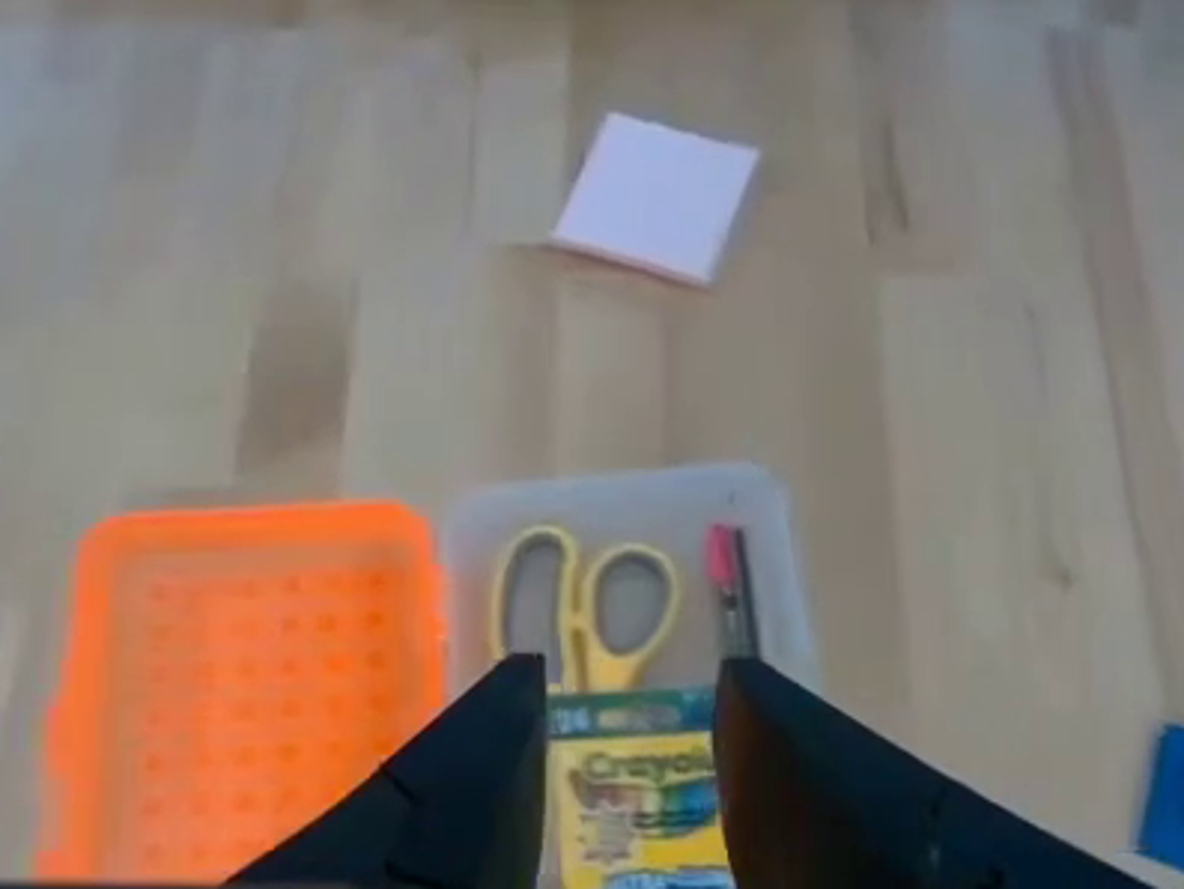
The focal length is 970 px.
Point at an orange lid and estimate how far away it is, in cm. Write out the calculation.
Location: (231, 678)
Edges: (55, 692), (442, 692)
Size in pixels = 442 - 55 = 387 px
Physical size ≈ 14.1 cm
Distance from the camera = focal length · physical size / size in pixels = 970 · 14.1 / 387 = 35.3 cm
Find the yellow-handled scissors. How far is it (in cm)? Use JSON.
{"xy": [586, 613], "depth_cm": 37.7}
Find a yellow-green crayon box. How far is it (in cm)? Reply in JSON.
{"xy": [648, 866], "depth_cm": 31.8}
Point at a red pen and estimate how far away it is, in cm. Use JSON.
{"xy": [726, 592], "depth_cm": 37.9}
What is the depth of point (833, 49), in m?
0.478
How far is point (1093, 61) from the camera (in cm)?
46.7
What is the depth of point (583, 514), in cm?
38.9
